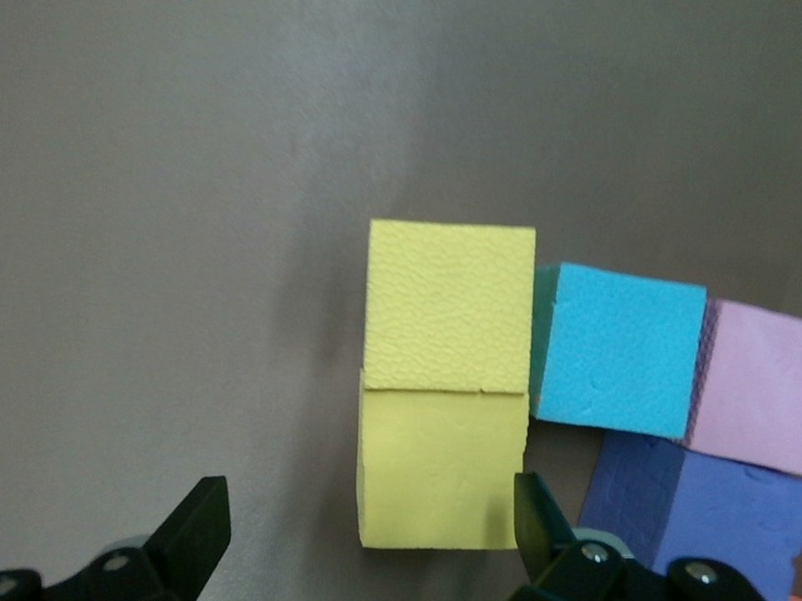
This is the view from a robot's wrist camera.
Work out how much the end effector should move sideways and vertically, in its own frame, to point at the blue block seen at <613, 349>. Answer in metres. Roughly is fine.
Right by 0.09 metres, up by 0.04 metres.
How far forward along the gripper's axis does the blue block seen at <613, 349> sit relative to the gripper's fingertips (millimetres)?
16 millimetres.
